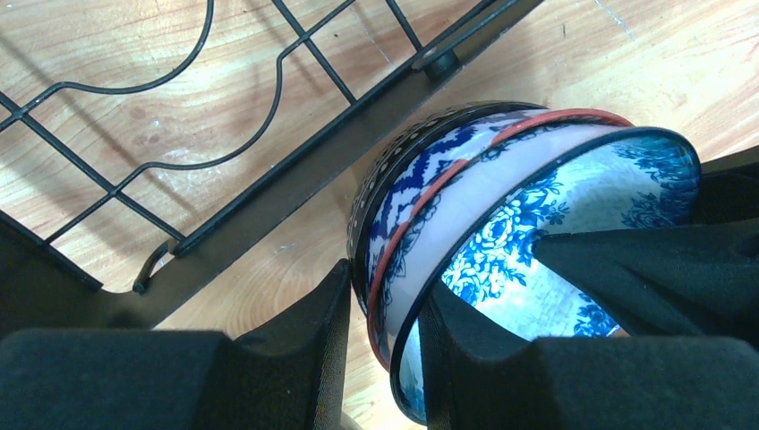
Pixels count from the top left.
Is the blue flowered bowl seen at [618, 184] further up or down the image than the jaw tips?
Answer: Up
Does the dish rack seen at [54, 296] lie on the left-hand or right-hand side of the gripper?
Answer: Left
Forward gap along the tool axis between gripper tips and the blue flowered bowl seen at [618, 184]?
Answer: 2.1 cm
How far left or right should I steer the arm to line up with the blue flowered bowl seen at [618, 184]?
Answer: Right by 8.6 cm
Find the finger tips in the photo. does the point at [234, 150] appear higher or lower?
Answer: Higher
